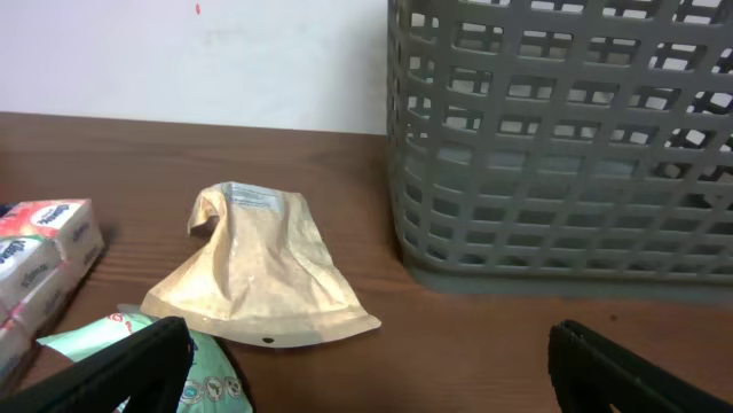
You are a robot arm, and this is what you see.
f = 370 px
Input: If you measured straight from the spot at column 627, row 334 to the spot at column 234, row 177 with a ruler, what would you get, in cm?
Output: 45.1
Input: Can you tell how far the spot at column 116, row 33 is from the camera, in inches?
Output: 21.2
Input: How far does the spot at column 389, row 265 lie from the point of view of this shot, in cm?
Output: 36.2
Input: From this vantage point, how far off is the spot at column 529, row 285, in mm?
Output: 331
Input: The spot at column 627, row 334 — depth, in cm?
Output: 31.2
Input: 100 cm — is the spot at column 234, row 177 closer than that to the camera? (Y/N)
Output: Y
